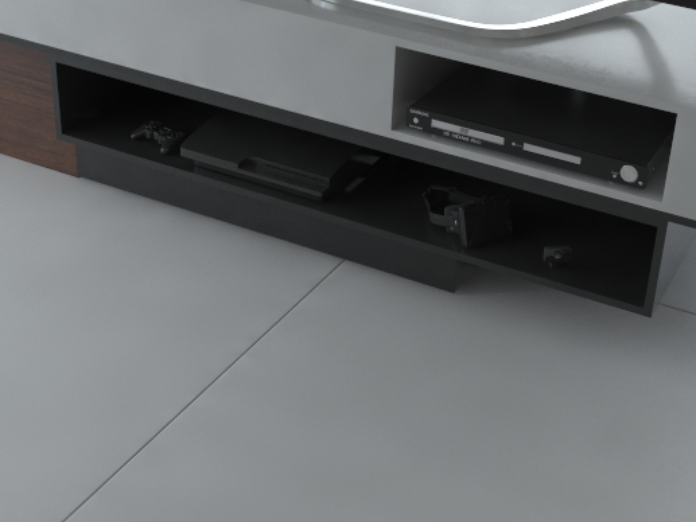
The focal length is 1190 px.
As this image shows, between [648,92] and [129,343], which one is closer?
[648,92]

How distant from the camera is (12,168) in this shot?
8.49 ft

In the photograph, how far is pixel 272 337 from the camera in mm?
2096

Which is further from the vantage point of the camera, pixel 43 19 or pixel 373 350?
pixel 43 19

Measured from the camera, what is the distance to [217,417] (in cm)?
191

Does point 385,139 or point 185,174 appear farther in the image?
point 185,174

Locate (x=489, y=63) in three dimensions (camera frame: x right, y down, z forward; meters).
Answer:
(0.23, -0.32, 1.89)

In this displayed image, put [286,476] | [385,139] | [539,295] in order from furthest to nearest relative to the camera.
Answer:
[539,295] → [385,139] → [286,476]

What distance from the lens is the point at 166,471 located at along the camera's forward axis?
5.93 ft

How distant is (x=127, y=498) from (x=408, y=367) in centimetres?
52

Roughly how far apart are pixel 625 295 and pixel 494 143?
34 centimetres

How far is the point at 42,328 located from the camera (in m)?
2.10

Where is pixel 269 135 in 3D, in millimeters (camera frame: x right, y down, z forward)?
(-151, -245, 2322)

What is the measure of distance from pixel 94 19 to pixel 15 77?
34cm

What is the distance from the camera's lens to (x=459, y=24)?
1980 millimetres

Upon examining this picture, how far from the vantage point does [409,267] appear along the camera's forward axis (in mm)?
2237

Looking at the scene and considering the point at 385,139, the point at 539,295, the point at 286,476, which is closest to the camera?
the point at 286,476

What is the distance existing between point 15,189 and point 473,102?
1022 millimetres

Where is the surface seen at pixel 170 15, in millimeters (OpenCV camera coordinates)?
(-322, -446, 2169)

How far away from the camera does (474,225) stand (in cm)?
210

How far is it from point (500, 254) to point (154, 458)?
681 millimetres

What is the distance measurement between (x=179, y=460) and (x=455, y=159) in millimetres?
659

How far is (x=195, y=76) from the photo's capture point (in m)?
2.21
